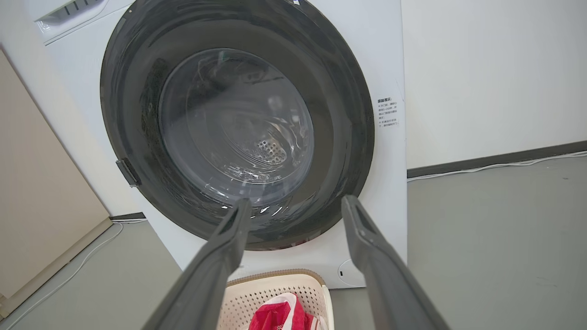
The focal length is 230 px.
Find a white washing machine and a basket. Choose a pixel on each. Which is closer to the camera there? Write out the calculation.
White washing machine: at (239, 94), depth ≈ 42.4 cm
Basket: at (251, 290), depth ≈ 58.3 cm
Comparison: 42.4 < 58.3
Answer: white washing machine
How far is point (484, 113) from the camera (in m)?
0.810
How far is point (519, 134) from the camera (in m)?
0.823
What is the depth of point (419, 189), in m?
0.891
